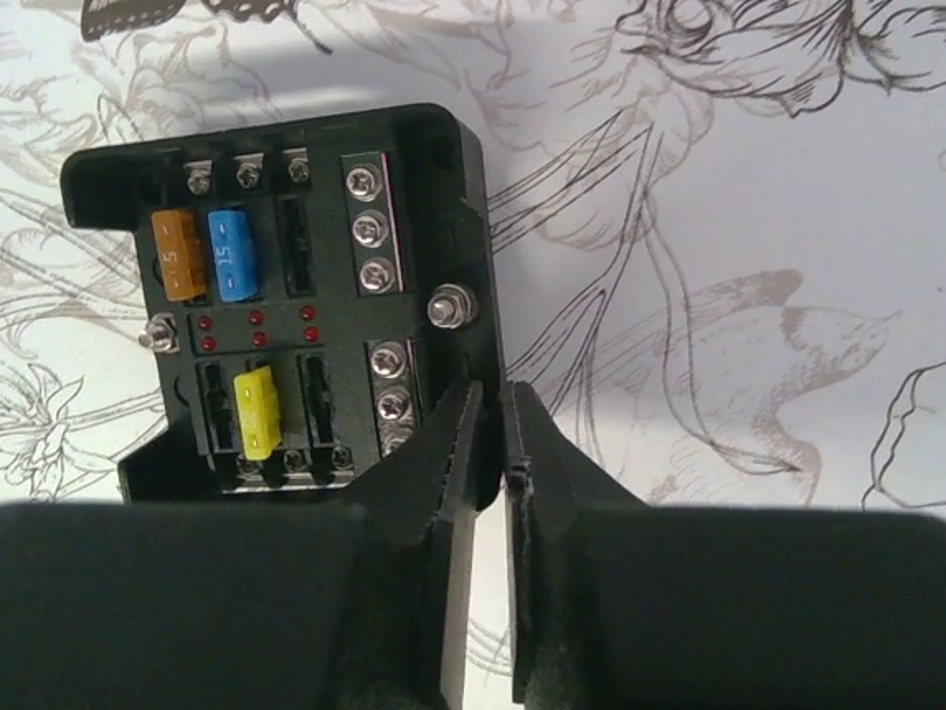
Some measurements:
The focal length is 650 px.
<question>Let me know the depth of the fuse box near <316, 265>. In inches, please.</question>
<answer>5.4 inches</answer>
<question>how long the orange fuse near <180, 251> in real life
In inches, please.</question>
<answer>0.8 inches</answer>
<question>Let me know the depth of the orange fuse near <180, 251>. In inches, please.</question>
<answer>5.4 inches</answer>
